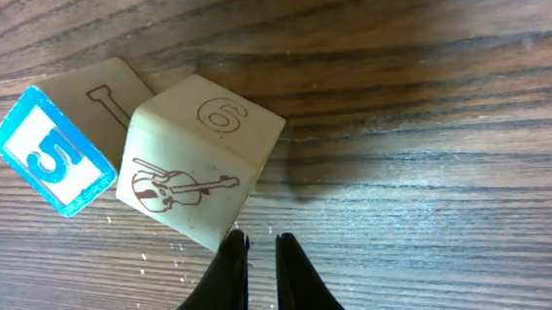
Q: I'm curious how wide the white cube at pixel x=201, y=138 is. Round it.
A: approximately 3 cm
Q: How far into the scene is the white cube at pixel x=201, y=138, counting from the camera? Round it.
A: approximately 7 cm
